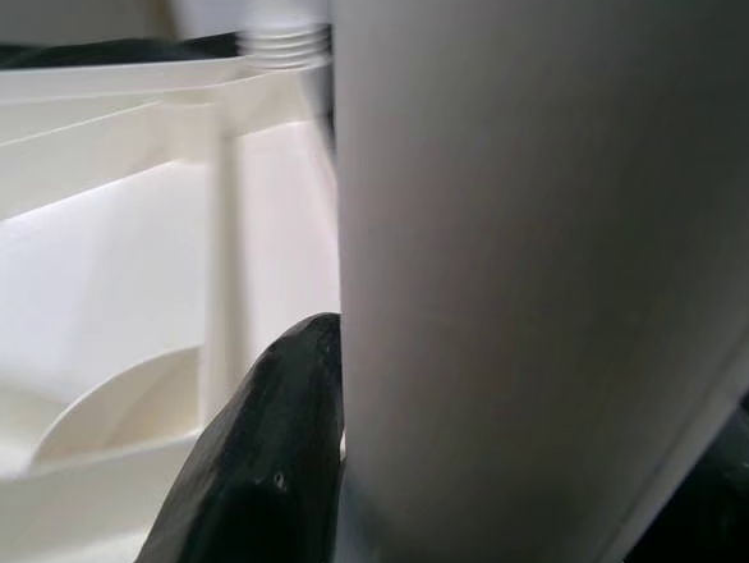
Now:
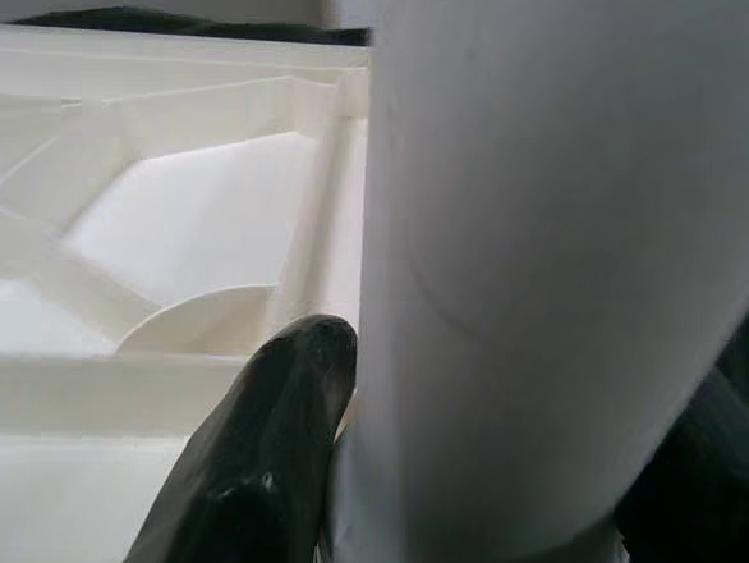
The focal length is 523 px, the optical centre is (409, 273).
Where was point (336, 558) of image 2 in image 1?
out of view
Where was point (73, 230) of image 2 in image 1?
out of view
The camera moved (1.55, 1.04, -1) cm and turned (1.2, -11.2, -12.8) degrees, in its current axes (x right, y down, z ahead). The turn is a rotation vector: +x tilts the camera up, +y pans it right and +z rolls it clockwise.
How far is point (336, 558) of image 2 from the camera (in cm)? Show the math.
In image 1: out of view, so can't triangulate
Depth by eye ~ 6.6 cm
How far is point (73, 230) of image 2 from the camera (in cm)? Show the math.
In image 1: out of view, so can't triangulate
Depth by eye ~ 25.8 cm
